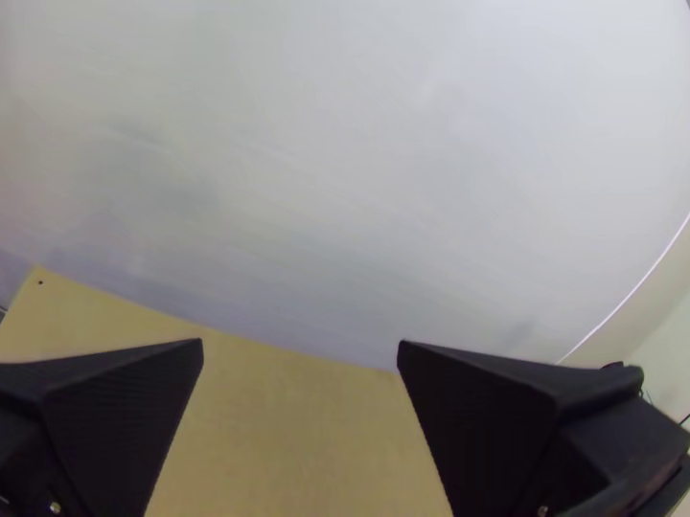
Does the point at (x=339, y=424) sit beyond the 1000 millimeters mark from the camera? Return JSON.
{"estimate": false}

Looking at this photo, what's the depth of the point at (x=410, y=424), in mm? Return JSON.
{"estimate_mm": 509}

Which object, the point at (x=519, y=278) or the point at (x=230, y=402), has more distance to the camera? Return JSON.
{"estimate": "point at (x=519, y=278)"}

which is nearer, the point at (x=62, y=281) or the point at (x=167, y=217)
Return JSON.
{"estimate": "point at (x=62, y=281)"}

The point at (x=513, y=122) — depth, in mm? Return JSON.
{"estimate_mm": 439}

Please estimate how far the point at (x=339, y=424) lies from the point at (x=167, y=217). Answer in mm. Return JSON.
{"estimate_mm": 404}

